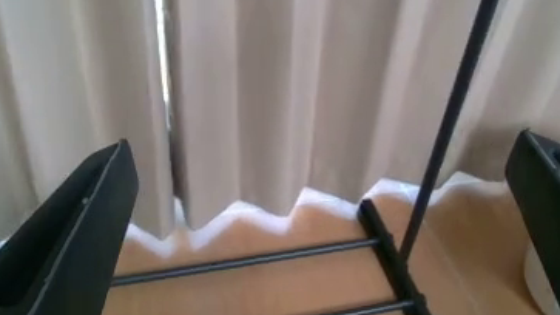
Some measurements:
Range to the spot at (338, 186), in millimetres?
1206
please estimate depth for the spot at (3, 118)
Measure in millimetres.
874
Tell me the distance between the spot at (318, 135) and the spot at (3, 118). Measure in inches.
24.2
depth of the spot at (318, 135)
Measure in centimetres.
113.1
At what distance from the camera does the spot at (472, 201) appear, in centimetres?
128.8
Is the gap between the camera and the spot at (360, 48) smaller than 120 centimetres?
yes
